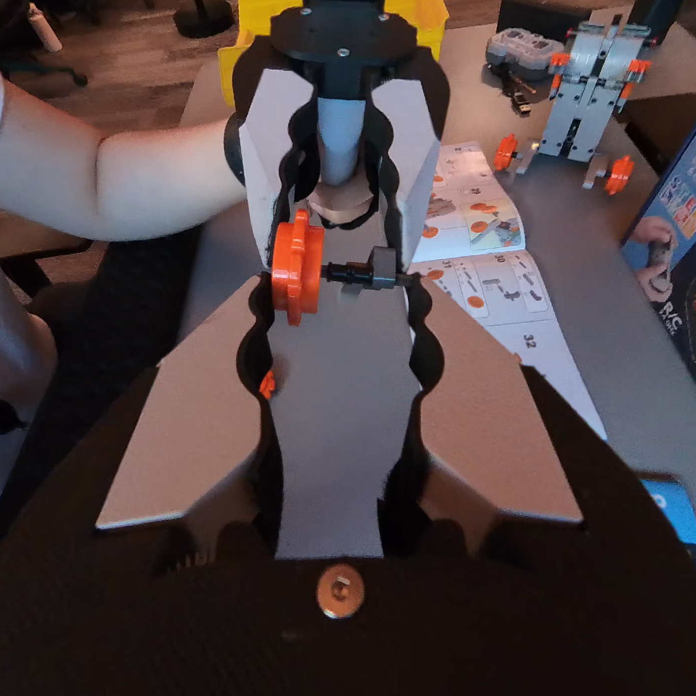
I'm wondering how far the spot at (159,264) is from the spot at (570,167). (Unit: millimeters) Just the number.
454
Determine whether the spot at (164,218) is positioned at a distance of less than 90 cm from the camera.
yes
